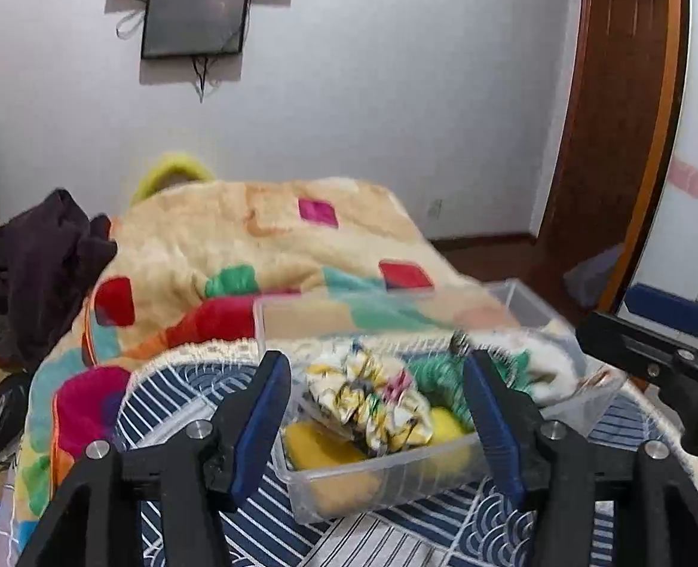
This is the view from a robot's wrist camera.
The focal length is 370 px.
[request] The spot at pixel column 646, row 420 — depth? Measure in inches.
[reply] 9.9in.
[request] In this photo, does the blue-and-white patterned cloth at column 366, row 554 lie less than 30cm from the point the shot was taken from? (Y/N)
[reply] Y.
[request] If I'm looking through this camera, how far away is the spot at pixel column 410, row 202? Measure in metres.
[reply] 1.819m.
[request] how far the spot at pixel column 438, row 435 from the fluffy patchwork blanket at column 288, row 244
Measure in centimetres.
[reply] 49.9cm.
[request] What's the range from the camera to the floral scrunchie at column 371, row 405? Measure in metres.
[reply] 0.198m.
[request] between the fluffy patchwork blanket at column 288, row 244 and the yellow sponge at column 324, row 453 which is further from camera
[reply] The fluffy patchwork blanket.
